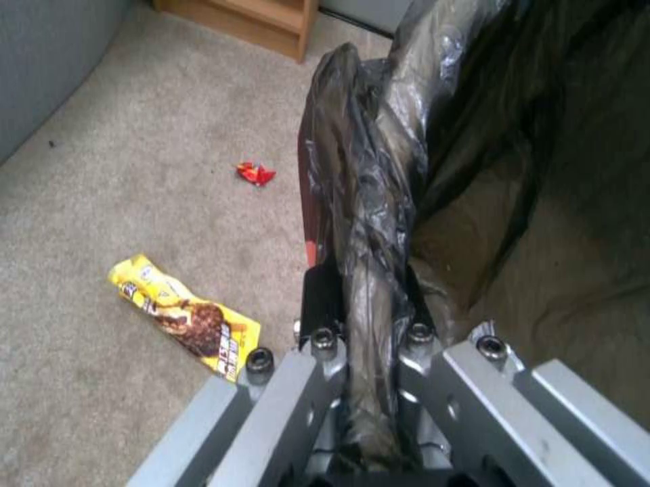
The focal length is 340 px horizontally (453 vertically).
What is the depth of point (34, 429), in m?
0.348
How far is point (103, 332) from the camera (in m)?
0.416
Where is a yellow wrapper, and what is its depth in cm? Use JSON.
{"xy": [186, 317], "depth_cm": 43.9}
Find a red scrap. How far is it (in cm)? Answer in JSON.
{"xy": [256, 173], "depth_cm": 63.6}
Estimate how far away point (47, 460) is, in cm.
33.8
